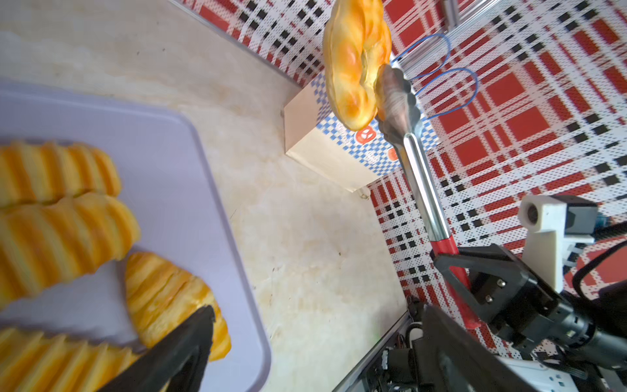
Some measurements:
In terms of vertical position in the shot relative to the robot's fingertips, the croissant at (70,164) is further up.
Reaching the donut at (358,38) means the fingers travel 1.2 inches right, 4.3 inches up and 5.0 inches forward.
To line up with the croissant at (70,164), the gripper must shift left.
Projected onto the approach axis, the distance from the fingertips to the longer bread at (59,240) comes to 3.0 inches.
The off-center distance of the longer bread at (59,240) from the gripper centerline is 7.7 inches left.
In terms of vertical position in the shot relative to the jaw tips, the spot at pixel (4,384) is further down.
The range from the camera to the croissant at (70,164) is 7.8 inches.
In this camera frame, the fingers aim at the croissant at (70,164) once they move up.
